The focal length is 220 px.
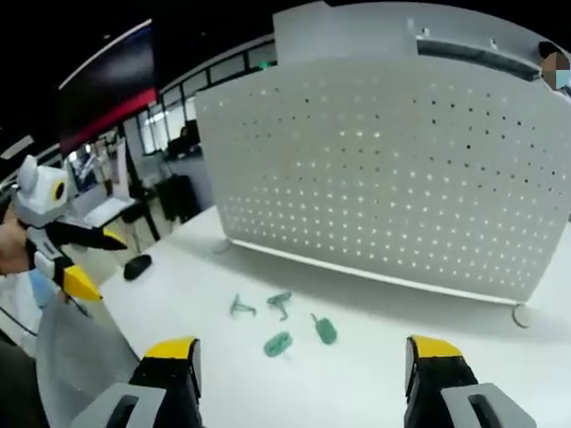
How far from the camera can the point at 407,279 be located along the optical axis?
1.126 ft

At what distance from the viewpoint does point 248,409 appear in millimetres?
196

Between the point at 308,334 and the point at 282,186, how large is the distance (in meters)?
0.251

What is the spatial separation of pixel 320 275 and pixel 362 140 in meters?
0.257

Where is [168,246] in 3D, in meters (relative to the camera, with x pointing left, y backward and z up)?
(0.347, -0.597, -0.088)

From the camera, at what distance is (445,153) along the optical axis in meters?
0.232

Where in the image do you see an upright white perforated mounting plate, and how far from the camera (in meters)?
(405,164), 0.272 meters

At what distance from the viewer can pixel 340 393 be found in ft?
0.666

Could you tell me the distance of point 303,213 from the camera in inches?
15.84

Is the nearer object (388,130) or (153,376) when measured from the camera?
(153,376)

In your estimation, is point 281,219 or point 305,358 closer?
point 305,358

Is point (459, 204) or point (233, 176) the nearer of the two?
point (459, 204)

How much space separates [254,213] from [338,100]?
0.928 feet

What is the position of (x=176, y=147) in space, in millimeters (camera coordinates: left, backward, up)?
(1430, -2611, 888)

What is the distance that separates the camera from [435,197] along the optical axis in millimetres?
264

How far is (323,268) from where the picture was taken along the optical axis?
0.429 m

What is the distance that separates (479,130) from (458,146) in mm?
41

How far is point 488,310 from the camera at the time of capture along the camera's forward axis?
0.786 feet
